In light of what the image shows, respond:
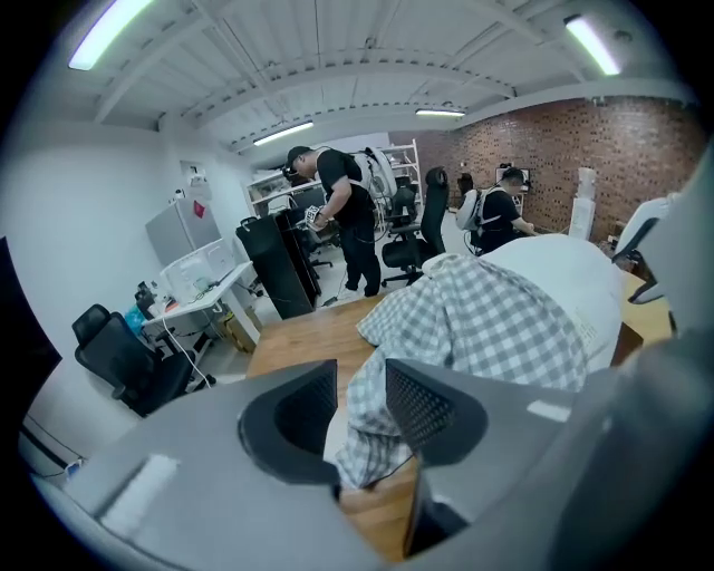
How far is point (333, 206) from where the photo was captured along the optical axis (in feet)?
3.544

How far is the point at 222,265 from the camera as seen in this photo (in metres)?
0.990

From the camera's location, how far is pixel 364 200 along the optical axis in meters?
1.171

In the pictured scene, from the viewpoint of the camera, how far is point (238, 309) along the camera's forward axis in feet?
3.477

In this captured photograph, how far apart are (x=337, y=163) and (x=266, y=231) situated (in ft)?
2.564

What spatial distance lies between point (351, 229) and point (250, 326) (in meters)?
1.098

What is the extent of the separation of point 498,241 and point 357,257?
1.255 metres

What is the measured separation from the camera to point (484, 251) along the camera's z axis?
142.3cm

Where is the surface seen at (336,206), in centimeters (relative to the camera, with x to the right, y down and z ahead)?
(-19.6, -48.9, 108.5)

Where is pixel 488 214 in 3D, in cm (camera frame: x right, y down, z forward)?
(105.1, -55.7, 122.7)

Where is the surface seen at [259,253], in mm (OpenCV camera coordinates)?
(-907, -220, 1309)

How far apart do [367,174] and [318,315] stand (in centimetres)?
108.3

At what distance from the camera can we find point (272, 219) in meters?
1.243

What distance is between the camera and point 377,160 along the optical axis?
3.779 feet

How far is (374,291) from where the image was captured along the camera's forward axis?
1.620 m

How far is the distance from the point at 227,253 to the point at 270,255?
35.7 centimetres

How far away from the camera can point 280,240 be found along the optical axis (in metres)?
1.320
